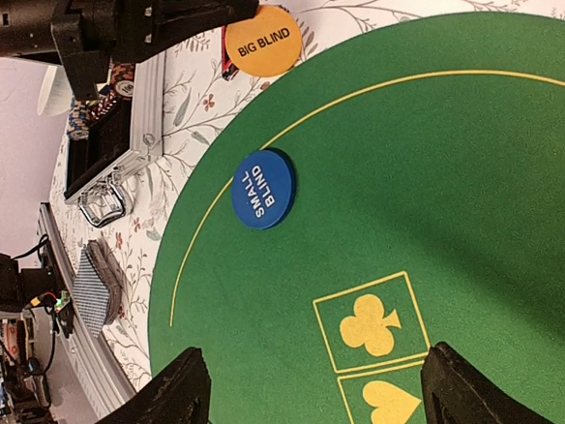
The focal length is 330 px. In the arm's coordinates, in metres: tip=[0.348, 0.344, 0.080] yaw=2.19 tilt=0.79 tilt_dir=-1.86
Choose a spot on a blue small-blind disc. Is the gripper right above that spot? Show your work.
Blue small-blind disc: pixel (263, 185)
Where the gripper would land: (389, 319)
Error right in the picture ≈ -0.073 m
Error up in the picture ≈ 0.074 m
Picture right, in the arm's axes = (cos(yaw), sin(yaw)) = (cos(2.19), sin(2.19)) = (-0.580, 0.814)
Picture up, in the arm's axes = (-sin(yaw), cos(yaw)) = (-0.814, -0.580)
Move = error right * picture right + error up * picture up = -0.073 * (-0.580, 0.814) + 0.074 * (-0.814, -0.580) = (-0.018, -0.102) m
New position = tip + move = (0.348, 0.344) + (-0.018, -0.102) = (0.330, 0.242) m
Distance to move = sqrt((-0.018)^2 + (-0.102)^2) = 0.104 m
Lined up (within 0.02 m)? 0.104 >= 0.02, so no
